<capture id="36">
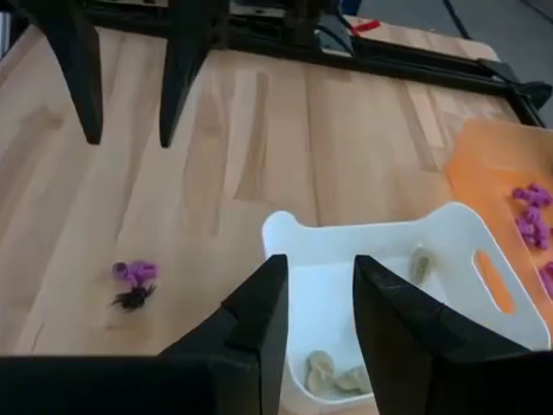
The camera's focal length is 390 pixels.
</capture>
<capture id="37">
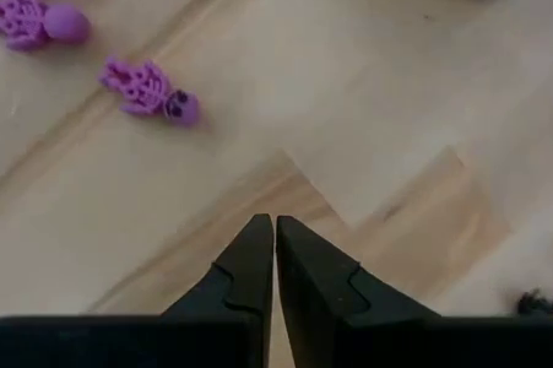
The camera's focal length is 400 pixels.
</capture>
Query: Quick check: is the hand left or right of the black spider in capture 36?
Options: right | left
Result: right
